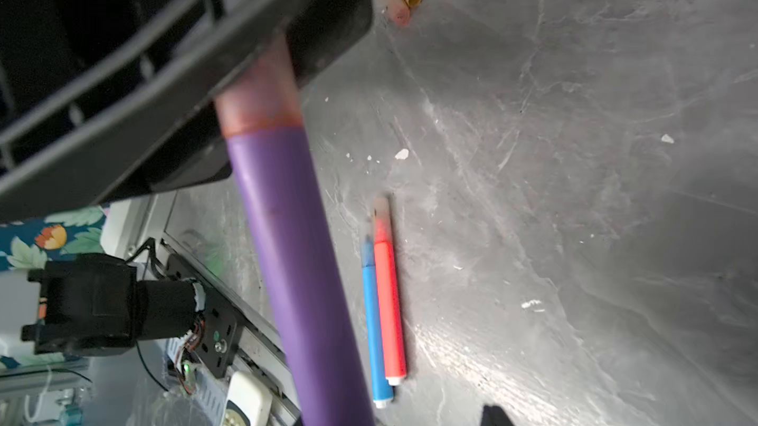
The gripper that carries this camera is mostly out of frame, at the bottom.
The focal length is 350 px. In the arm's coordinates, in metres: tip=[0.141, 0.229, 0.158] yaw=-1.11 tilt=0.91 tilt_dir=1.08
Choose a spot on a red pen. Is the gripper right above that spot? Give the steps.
Red pen: pixel (395, 369)
Where the gripper would land: (395, 423)
Error right in the picture ≈ -0.100 m
Error up in the picture ≈ -0.012 m (as if seen from straight overhead; perspective puts the point's pixel above the landing spot)
Picture right, in the arm's axes = (cos(yaw), sin(yaw)) = (cos(-1.11), sin(-1.11)) = (0.445, -0.896)
Picture up, in the arm's axes = (-sin(yaw), cos(yaw)) = (0.896, 0.445)
Move = error right · picture right + error up · picture up = -0.100 · (0.445, -0.896) + (-0.012) · (0.896, 0.445) = (-0.055, 0.084) m
New position = tip + move = (0.141, 0.229) + (-0.055, 0.084) = (0.086, 0.313) m
Distance to move = √((-0.055)² + 0.084²) = 0.100 m
Lined up (within 0.02 m)? 0.100 ≥ 0.02, so no
